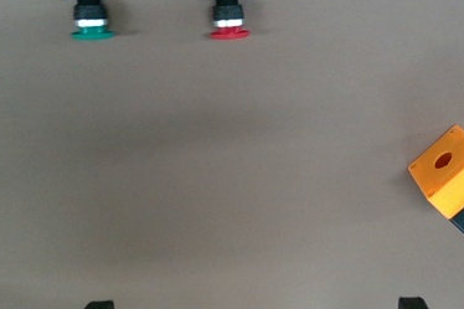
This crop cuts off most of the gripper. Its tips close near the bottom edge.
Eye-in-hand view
(1) What's the left-right separation from the fingertips to the orange-capped switch? A rough figure will do.
Solution: Right by 18 cm.
(2) Determine the axial distance between the fingertips and the orange-capped switch. A rough figure will do.
Solution: 29 cm.
